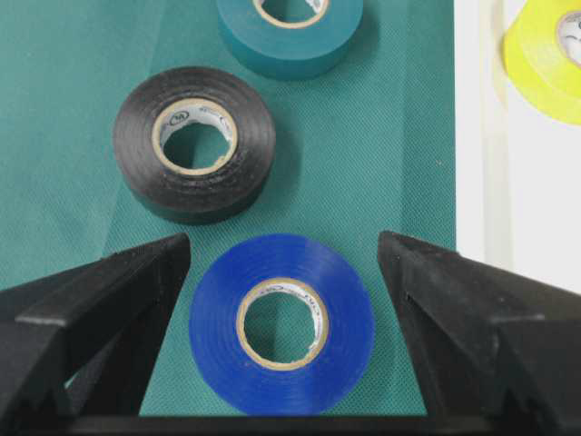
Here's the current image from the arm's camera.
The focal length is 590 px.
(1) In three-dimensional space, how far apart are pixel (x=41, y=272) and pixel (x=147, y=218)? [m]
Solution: roughly 0.05 m
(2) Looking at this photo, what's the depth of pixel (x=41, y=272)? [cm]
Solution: 25 cm from the camera.
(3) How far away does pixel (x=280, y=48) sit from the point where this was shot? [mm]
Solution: I'd say 272 mm.
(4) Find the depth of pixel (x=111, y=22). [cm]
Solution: It's 29 cm away.
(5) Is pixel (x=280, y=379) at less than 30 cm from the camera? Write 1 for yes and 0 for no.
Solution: 1
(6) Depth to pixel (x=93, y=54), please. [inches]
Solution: Roughly 11 in.
